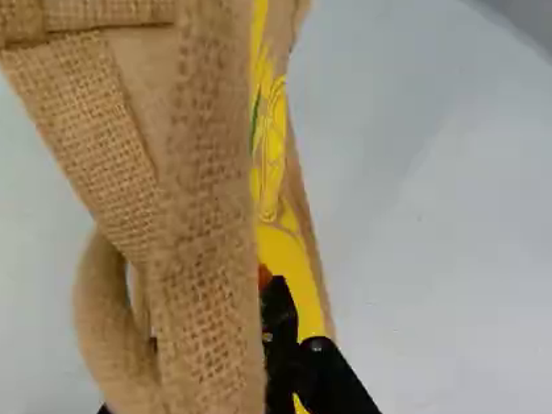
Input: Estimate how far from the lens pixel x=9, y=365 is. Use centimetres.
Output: about 52.4 cm
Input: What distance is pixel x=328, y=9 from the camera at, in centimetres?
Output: about 56.6 cm
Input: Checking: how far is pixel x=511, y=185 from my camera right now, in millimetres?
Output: about 664 mm
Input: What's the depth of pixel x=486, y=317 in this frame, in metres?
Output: about 0.685 m
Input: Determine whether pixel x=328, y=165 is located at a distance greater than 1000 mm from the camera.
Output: no
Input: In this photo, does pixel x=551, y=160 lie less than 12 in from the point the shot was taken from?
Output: no
